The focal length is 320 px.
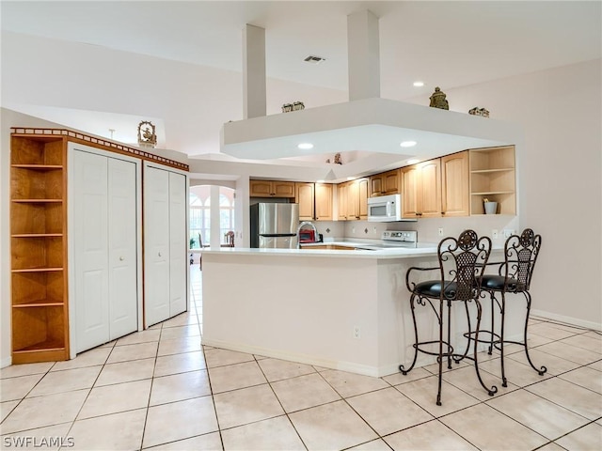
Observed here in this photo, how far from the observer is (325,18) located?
251cm

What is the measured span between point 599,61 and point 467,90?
1.25 metres

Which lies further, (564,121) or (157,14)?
(564,121)

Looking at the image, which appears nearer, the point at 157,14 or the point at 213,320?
the point at 157,14

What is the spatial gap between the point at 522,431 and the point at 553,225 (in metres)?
2.83

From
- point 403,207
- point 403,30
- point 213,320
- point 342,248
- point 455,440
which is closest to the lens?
point 455,440

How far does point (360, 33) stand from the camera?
95.7 inches

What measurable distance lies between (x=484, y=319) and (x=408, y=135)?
76.5 inches

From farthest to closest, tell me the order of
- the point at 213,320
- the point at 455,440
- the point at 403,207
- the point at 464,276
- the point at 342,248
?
the point at 342,248, the point at 403,207, the point at 213,320, the point at 464,276, the point at 455,440

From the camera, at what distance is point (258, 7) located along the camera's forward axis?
2.39 metres

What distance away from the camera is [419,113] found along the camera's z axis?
2.48 metres

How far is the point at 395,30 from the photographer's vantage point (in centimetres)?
266

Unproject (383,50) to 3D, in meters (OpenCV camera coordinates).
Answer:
(0.77, -1.65, 2.98)

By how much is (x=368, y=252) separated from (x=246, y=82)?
1.80 metres

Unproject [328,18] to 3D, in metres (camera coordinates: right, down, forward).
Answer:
(0.22, -1.64, 2.51)

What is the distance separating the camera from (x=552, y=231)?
3.75m

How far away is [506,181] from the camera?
11.7 feet

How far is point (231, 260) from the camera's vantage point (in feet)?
10.0

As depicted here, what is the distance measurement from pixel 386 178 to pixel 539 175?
202 centimetres

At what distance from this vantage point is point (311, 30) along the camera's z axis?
267cm

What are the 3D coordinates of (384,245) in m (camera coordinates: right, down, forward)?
(1.40, 0.34, 5.32)

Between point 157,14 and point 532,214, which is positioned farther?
point 532,214

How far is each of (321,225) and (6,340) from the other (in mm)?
5024
